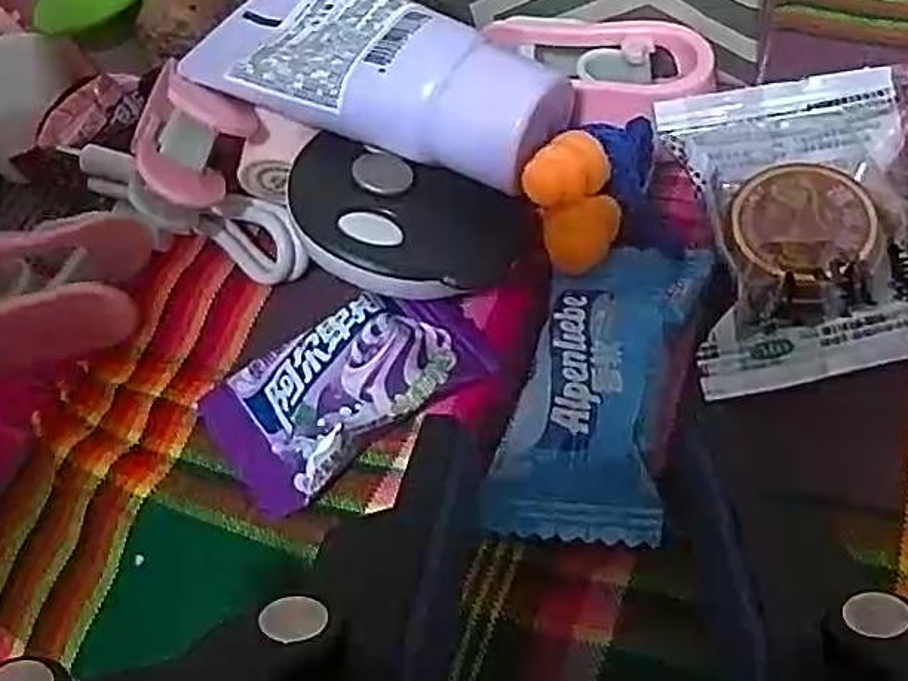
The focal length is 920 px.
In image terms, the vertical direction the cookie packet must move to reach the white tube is up.
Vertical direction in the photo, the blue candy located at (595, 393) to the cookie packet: up.
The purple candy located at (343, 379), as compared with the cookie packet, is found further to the left in the image.
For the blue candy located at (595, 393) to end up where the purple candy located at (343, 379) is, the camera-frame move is 38 mm left, 0 mm up and 6 mm forward.
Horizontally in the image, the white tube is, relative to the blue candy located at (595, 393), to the left.
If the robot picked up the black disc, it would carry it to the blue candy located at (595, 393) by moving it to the right in the frame.
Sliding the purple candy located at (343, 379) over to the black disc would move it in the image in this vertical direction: up.
